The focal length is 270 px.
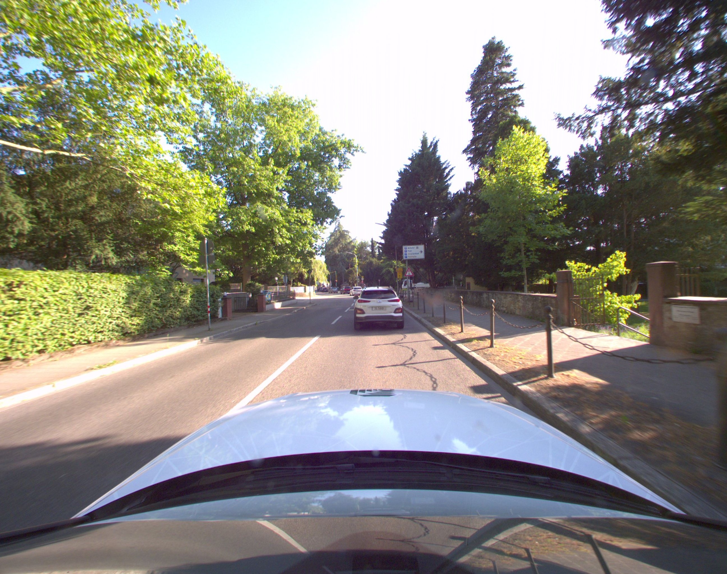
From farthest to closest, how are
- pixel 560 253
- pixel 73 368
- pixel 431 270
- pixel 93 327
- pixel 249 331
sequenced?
pixel 431 270, pixel 560 253, pixel 249 331, pixel 93 327, pixel 73 368

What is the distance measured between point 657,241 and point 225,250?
27.5 m

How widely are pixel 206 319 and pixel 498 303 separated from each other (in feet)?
44.6

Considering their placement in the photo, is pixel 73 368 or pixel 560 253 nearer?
pixel 73 368

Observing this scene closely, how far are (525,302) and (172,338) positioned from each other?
12.3 metres

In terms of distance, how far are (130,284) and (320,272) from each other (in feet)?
114

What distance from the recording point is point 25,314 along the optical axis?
19.2ft

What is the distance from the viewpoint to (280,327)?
1115 centimetres

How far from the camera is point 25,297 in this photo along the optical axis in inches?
230

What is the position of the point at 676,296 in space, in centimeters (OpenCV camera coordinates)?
(582, 22, 514)

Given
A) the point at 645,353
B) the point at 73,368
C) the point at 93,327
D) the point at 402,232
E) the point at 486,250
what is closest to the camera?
the point at 645,353

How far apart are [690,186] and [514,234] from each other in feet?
31.5

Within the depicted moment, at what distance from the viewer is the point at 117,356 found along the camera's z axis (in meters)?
6.64

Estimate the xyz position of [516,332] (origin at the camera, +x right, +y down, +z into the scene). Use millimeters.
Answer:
(4021, 1261, 7399)

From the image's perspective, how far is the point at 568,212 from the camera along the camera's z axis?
1775 cm

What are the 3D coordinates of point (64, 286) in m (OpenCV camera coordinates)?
(-7.36, 0.02, 6.58)

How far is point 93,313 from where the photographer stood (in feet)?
23.6

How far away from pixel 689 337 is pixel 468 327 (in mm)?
4721

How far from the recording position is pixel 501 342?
644 cm

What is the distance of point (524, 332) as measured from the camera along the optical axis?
7188 millimetres

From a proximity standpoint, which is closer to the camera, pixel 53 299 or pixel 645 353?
pixel 645 353

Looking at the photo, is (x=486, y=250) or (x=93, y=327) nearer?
(x=93, y=327)

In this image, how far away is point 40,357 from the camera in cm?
612
